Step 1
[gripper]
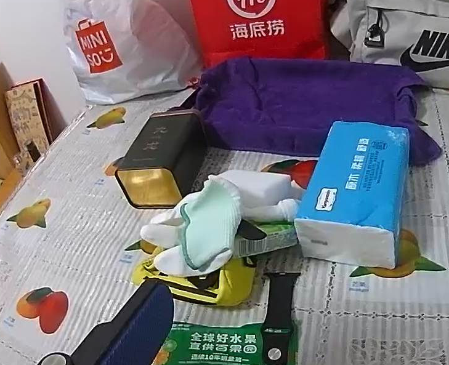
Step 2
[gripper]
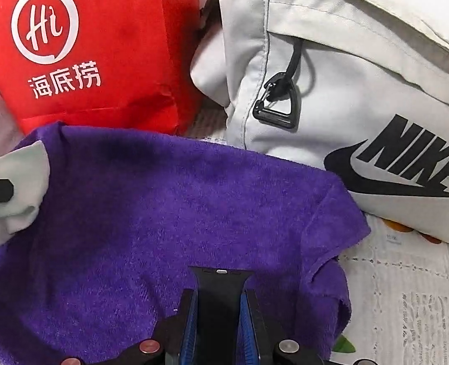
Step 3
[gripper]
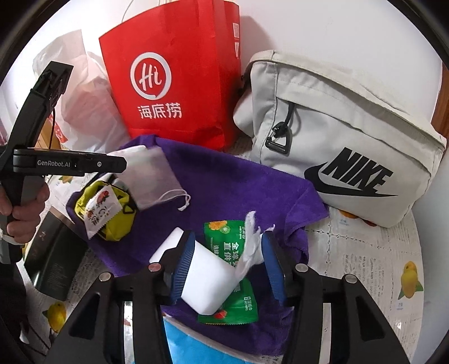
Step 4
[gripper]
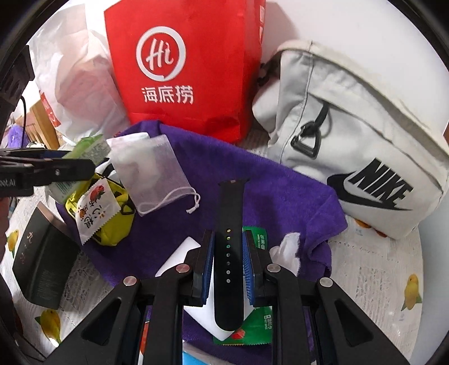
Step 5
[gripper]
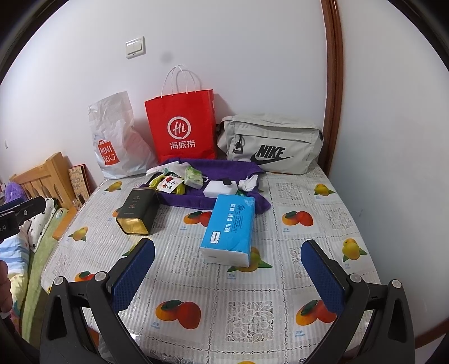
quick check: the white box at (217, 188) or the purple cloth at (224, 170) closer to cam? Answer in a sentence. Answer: Comparing the white box at (217, 188) and the purple cloth at (224, 170), the smaller distance from the camera belongs to the white box.
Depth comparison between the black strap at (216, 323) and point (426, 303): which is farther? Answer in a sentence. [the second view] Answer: Of the black strap at (216, 323) and point (426, 303), the more remote from the camera is point (426, 303).
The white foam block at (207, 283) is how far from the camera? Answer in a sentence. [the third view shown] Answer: The range from the camera to the white foam block at (207, 283) is 12 cm.
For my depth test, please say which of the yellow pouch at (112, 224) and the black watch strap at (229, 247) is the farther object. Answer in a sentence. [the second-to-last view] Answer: Comparing the black watch strap at (229, 247) and the yellow pouch at (112, 224), the more distant object is the yellow pouch.
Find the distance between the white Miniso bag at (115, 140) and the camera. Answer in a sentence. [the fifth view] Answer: The camera sees the white Miniso bag at (115, 140) at a depth of 49 cm.
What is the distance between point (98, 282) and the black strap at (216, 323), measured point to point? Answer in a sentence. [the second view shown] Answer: Measured point to point, point (98, 282) and the black strap at (216, 323) are 10 cm apart.
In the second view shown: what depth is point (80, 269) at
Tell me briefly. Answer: Along the camera's viewing axis, point (80, 269) is 16 cm out.
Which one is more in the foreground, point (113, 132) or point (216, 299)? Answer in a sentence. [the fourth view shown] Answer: Between point (113, 132) and point (216, 299), the one more in the foreground is point (216, 299).
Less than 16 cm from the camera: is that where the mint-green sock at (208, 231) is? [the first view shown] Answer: no
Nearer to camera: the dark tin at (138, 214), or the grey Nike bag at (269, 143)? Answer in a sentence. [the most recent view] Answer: Looking at the dark tin at (138, 214) and the grey Nike bag at (269, 143), the camera sits closer to the dark tin.
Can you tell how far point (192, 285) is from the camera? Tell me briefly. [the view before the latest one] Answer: The range from the camera to point (192, 285) is 7 cm.
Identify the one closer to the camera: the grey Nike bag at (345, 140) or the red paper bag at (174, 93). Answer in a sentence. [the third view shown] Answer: Out of the grey Nike bag at (345, 140) and the red paper bag at (174, 93), closest to the camera is the grey Nike bag.
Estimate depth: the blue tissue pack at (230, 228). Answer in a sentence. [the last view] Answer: The camera sees the blue tissue pack at (230, 228) at a depth of 33 cm.
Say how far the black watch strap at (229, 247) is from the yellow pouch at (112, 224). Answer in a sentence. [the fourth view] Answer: The actual distance between the black watch strap at (229, 247) and the yellow pouch at (112, 224) is close to 13 cm.
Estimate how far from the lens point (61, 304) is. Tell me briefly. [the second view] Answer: The z-distance from the camera to point (61, 304) is 14 cm.
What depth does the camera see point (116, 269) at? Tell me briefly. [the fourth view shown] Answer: Along the camera's viewing axis, point (116, 269) is 14 cm out.
